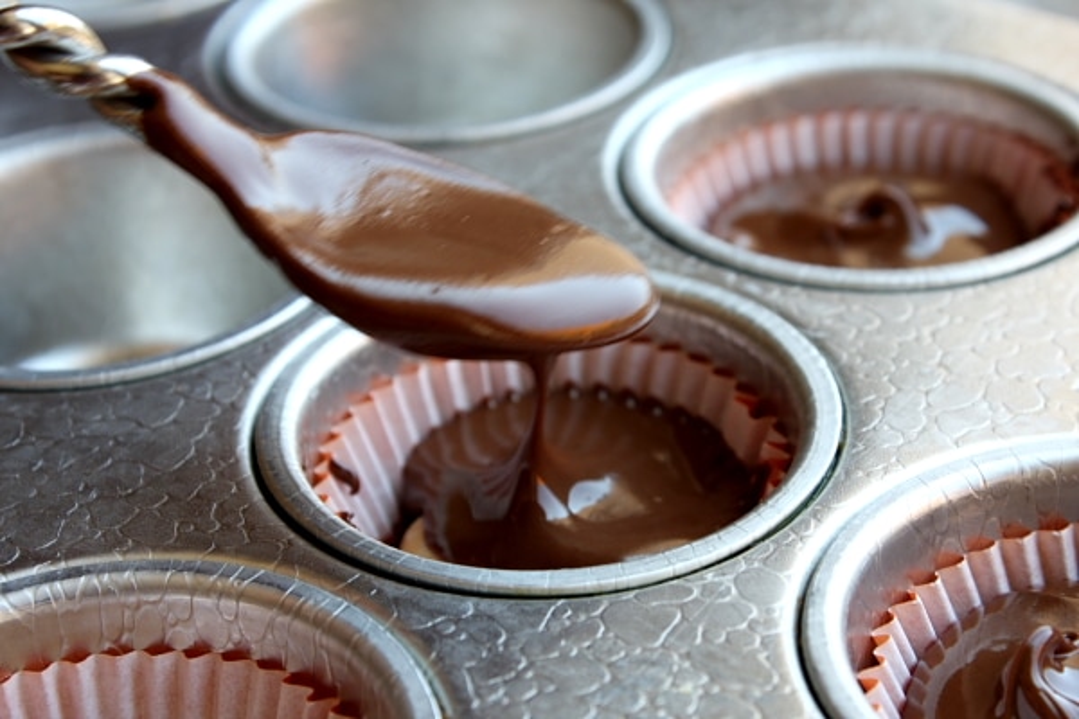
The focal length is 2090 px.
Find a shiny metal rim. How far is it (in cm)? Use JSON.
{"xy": [561, 583], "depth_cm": 23.4}
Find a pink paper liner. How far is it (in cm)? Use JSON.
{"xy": [481, 381], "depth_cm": 28.4}
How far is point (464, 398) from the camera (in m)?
0.28
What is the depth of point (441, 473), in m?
0.27
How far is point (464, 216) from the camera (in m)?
0.25
